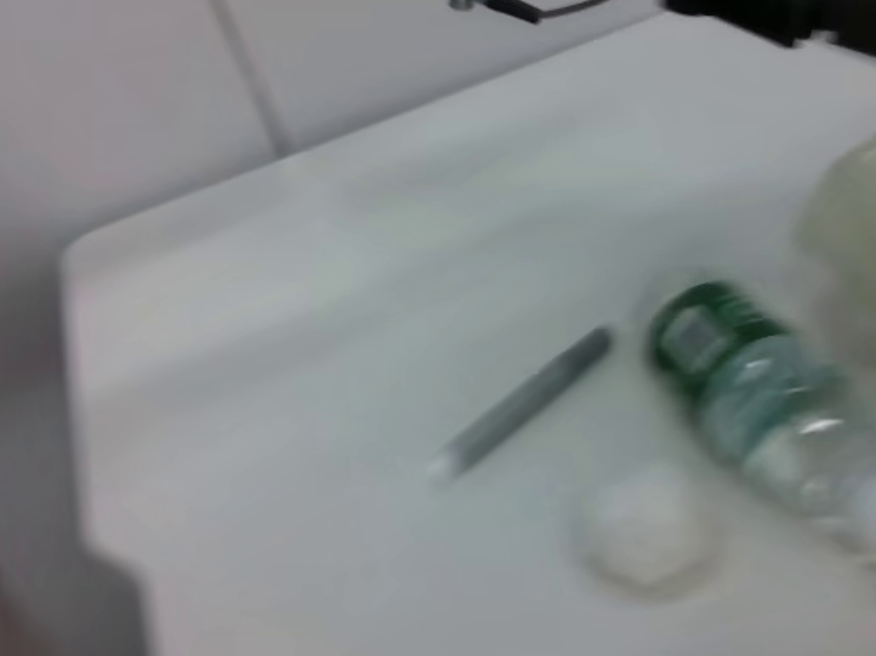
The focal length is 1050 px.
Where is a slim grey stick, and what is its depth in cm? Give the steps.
Location: (505, 420)
Opposite edges: (435, 476), (610, 333)
Size in pixels = sqrt((610 - 435)**2 + (476 - 333)**2) = 226 px
Actual size ~ 11.9 cm
Distance = focal length * actual size / size in pixels = 1050 * 11.9 / 226 = 55.3 cm
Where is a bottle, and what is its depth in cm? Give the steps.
Location: (775, 411)
Opposite edges: (750, 483), (841, 372)
Size in pixels = sqrt((841 - 750)**2 + (483 - 372)**2) = 144 px
Actual size ~ 5.9 cm
Distance = focal length * actual size / size in pixels = 1050 * 5.9 / 144 = 43.0 cm
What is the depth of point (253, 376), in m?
0.614
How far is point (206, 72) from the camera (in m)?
0.836
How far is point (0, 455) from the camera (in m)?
0.910
